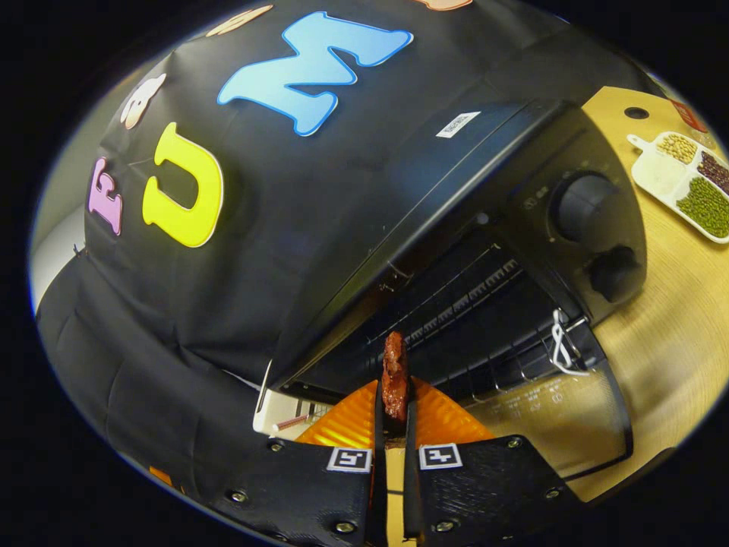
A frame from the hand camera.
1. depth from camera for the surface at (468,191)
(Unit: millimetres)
79 millimetres, roughly.
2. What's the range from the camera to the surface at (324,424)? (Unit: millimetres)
Roughly 84 millimetres from the viewpoint.
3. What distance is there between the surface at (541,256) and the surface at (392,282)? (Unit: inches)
My estimate is 3.0 inches.
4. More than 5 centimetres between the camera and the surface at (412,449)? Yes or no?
Yes
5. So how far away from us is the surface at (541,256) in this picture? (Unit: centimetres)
Roughly 9.7 centimetres.
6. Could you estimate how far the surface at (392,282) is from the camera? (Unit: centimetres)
The surface at (392,282) sits about 11.5 centimetres away.
